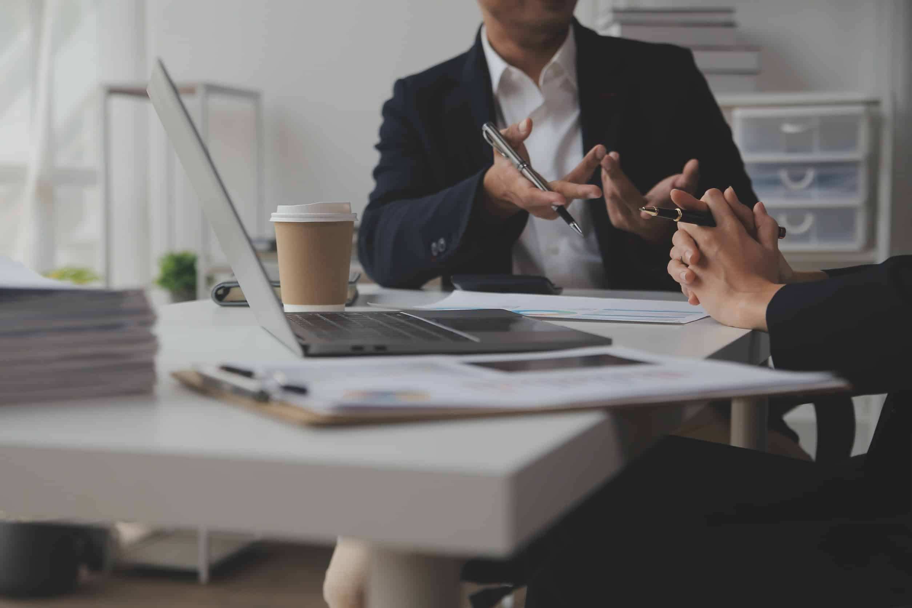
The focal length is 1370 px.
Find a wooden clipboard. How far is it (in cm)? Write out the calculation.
Location: (422, 415)
Opposite edges: (171, 374), (842, 392)
Apparent size = sqrt((842 - 171)^2 + (392 - 374)^2) = 671 px
Real size: about 28.8 cm
Distance from the camera = focal length * real size / apparent size = 1370 * 28.8 / 671 = 58.8 cm
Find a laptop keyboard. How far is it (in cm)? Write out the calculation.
Location: (369, 327)
Opposite edges: (289, 320), (470, 340)
Apparent size = sqrt((470 - 289)^2 + (340 - 320)^2) = 182 px
Real size: about 11.1 cm
Distance from the camera = focal length * real size / apparent size = 1370 * 11.1 / 182 = 83.6 cm
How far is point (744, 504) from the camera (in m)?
0.878
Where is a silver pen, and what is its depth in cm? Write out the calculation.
Location: (523, 169)
Opposite edges: (483, 124), (582, 233)
Apparent size = sqrt((582 - 483)^2 + (233 - 124)^2) = 147 px
Real size: about 12.1 cm
Distance from the camera = focal length * real size / apparent size = 1370 * 12.1 / 147 = 112.8 cm
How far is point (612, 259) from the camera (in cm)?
141.7
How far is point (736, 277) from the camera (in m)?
0.916
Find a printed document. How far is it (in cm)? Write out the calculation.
Location: (525, 383)
Opposite edges: (202, 369), (844, 383)
Apparent size = sqrt((844 - 202)^2 + (383 - 369)^2) = 642 px
Real size: about 29.4 cm
Distance from the camera = focal length * real size / apparent size = 1370 * 29.4 / 642 = 62.7 cm
